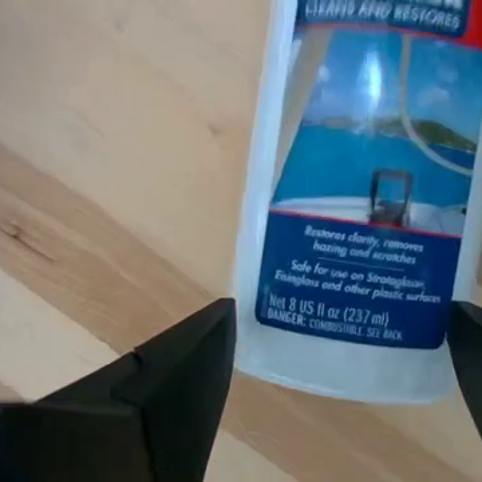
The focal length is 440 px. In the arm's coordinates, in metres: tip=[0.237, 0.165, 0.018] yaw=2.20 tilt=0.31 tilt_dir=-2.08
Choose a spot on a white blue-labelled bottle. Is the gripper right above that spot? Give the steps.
White blue-labelled bottle: at (376, 201)
Going straight down, the gripper lands at: (344, 317)
Gap right in the picture ≈ 0.008 m
Gap up in the picture ≈ 0.029 m
Picture right, in the arm's axes = (cos(yaw), sin(yaw)) = (cos(2.20), sin(2.20)) = (-0.589, 0.808)
Picture up, in the arm's axes = (-sin(yaw), cos(yaw)) = (-0.808, -0.589)
Move = gap right × picture right + gap up × picture up = 0.008 × (-0.589, 0.808) + 0.029 × (-0.808, -0.589) = (-0.028, -0.011) m
Target = tip + move = (0.237, 0.165) + (-0.028, -0.011) = (0.209, 0.154) m
Distance to move = √((-0.028)² + (-0.011)²) = 0.030 m
Lined up (within 0.02 m)? 0.030 ≥ 0.02, so no
